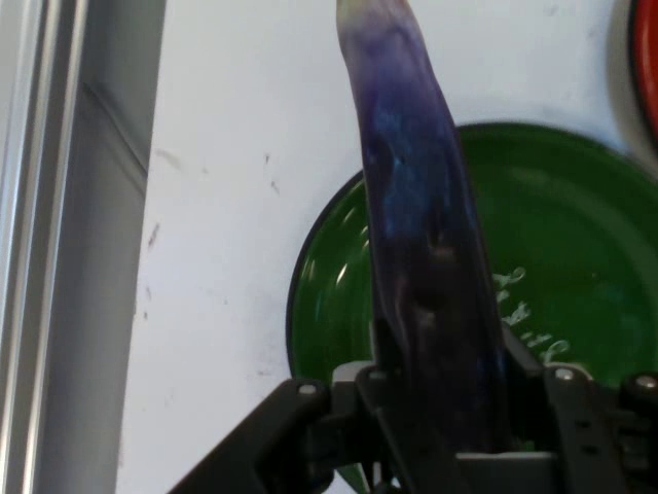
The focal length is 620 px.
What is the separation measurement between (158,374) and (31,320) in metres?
0.139

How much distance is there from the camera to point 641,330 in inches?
12.67

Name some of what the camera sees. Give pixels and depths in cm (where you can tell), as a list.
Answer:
- eggplant [421,237]
- green plate [575,248]: 33.5 cm

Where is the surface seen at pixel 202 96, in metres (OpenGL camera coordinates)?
(-0.089, 0.105, -0.435)

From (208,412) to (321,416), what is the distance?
30.3 centimetres

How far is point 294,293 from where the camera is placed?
1.231ft

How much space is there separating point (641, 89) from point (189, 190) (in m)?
0.282

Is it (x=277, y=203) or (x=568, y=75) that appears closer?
(x=568, y=75)

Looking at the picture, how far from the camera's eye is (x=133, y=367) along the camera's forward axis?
43.9 cm

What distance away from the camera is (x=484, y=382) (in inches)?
6.07

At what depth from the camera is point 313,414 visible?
0.420ft

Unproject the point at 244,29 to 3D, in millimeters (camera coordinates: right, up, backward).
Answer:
(-58, 148, -426)

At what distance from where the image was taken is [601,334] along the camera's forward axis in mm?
329

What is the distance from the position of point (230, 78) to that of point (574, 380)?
0.351 m

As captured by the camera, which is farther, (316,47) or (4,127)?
(4,127)

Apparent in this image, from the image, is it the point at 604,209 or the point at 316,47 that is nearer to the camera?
the point at 604,209

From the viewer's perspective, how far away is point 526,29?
1.163 ft

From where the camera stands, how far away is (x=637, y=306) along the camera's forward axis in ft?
1.056
